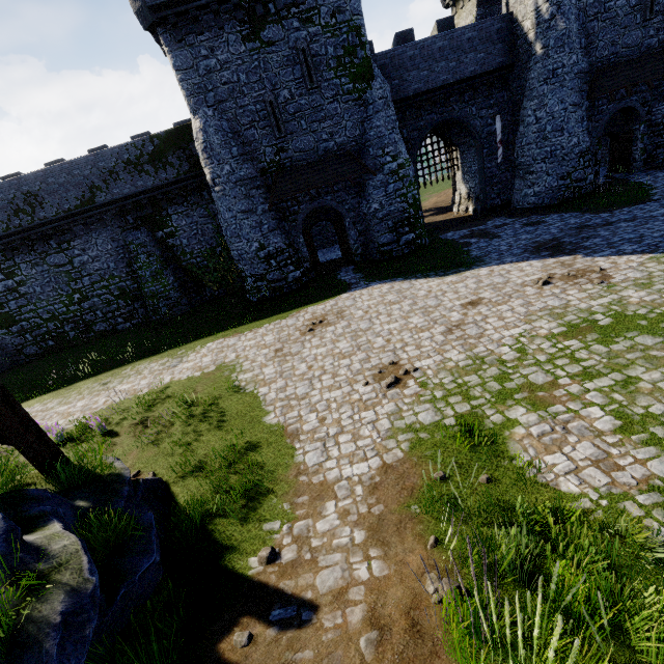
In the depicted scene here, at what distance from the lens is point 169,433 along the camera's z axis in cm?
1005

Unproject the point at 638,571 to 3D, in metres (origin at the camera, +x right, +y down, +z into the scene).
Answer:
(3.96, 3.09, 4.29)

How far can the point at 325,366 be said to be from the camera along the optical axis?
35.7 feet

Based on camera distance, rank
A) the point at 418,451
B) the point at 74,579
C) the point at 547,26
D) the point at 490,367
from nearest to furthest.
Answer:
the point at 74,579 → the point at 418,451 → the point at 490,367 → the point at 547,26

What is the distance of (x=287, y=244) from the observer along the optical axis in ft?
65.9

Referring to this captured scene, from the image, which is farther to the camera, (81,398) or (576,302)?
(81,398)

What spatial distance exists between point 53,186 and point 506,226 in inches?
1053

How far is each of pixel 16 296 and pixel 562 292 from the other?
30.3 meters

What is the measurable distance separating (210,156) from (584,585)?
67.3 feet

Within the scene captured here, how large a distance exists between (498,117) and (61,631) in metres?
28.5

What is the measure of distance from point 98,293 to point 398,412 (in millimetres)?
23184

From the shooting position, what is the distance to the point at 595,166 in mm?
21578

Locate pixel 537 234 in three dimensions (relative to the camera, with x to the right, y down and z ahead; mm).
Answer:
(10536, -4963, 16984)

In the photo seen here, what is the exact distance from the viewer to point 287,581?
506cm

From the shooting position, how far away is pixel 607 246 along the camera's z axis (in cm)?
1280

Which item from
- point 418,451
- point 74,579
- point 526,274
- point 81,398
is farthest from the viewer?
point 81,398

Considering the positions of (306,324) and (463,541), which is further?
(306,324)

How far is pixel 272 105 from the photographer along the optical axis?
17.4 metres

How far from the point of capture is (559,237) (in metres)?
15.5

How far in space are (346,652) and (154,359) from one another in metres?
15.2

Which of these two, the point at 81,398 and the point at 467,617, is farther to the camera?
the point at 81,398

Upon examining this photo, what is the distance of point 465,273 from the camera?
14.7 meters

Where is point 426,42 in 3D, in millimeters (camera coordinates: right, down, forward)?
(5665, -17305, 19812)
